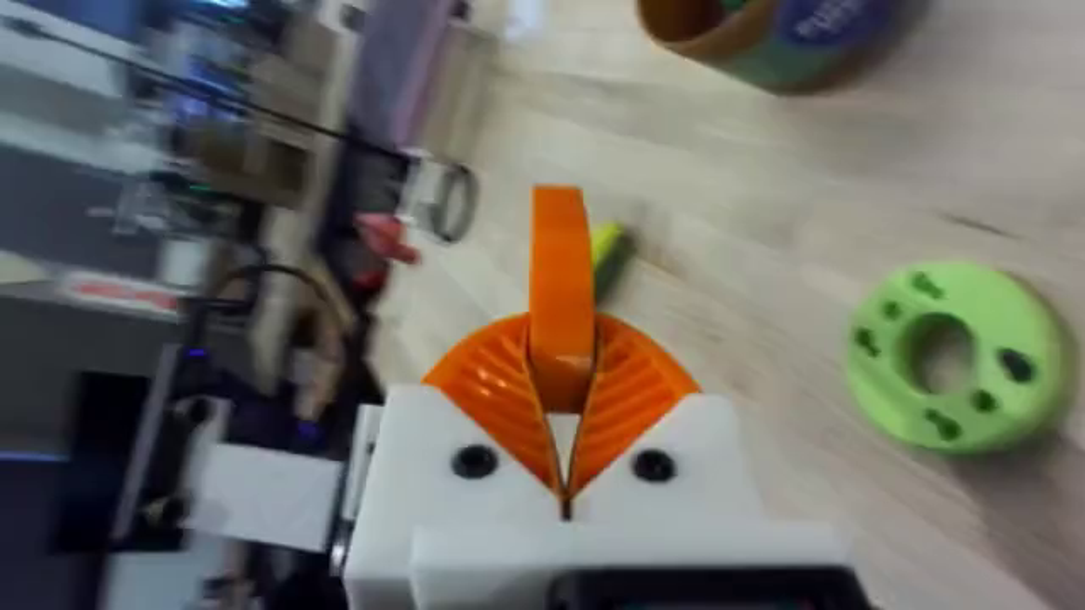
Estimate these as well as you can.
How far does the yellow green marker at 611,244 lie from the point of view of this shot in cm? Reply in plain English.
The camera is separated from the yellow green marker at 611,244 by 50.5 centimeters.
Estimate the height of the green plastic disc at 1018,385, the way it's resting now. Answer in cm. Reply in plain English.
As it sits, the green plastic disc at 1018,385 is 2.4 centimeters tall.
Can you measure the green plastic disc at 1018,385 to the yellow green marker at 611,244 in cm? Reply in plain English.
Measured point to point, the green plastic disc at 1018,385 and the yellow green marker at 611,244 are 29.8 centimeters apart.
